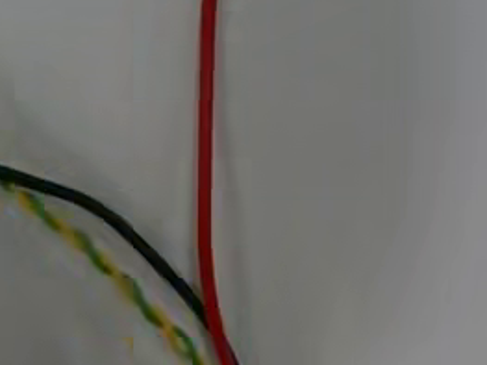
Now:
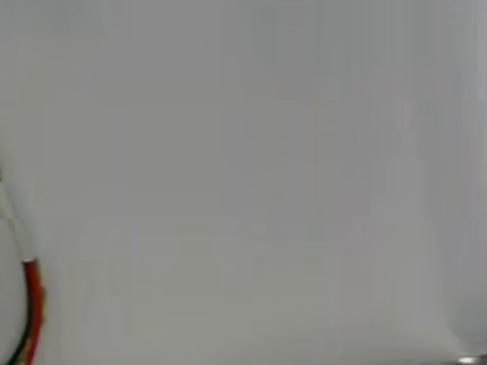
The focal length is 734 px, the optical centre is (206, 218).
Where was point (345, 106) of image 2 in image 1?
out of view
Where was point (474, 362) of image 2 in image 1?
out of view
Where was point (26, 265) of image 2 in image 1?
out of view
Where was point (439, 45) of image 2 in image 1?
out of view
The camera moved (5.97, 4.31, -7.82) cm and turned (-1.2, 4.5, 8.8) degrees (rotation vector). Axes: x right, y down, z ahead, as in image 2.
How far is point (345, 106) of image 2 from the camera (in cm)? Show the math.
Match in image 1: out of view, so can't triangulate
Depth ≈ 20.5 cm
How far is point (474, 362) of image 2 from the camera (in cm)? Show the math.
Match in image 1: out of view, so can't triangulate
Depth ≈ 23.3 cm
